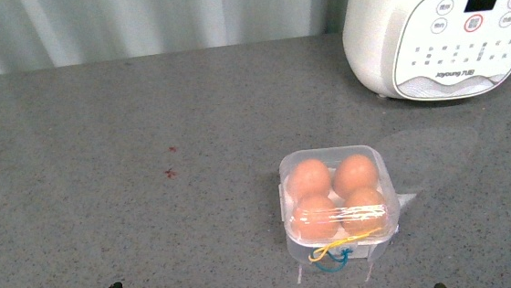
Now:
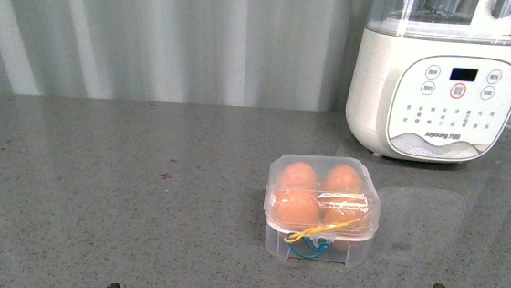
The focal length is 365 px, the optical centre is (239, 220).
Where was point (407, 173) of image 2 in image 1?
[416, 117]
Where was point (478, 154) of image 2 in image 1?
[493, 85]
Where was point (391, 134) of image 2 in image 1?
[399, 81]
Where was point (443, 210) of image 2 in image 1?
[456, 165]
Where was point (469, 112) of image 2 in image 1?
[485, 43]
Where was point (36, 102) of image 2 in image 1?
[3, 87]
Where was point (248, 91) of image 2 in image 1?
[229, 25]
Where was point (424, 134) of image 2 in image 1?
[435, 75]
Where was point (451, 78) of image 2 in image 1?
[465, 10]
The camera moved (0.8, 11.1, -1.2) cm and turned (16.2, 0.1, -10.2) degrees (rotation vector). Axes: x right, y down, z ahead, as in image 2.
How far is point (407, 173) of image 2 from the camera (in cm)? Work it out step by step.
Match in image 1: (416, 117)
Lens distortion: small
Without the rotation = (416, 117) rotated by (-16.2, -0.1, 10.2) degrees = (417, 254)
Disparity in y = 254 - 173 = 81 px
Pixels from centre = 254 - 220 = 34 px
Depth = (focal length * move down - pixels from centre * move ahead) / disparity = (365 * 11.1 - 34 * (-1.2)) / 81 = (4051.5 - (-40.8)) / 81 = 4092.3 / 81 = 50.5 cm
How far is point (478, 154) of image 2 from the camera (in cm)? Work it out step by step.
Match in image 1: (493, 85)
Lens distortion: small
Without the rotation = (493, 85) rotated by (-16.2, -0.1, 10.2) degrees = (491, 237)
Disparity in y = 237 - 154 = 83 px
Pixels from centre = 237 - 220 = 17 px
Depth = (focal length * move down - pixels from centre * move ahead) / disparity = (365 * 11.1 - 17 * (-1.2)) / 83 = (4051.5 - (-20.4)) / 83 = 4071.9 / 83 = 49.1 cm
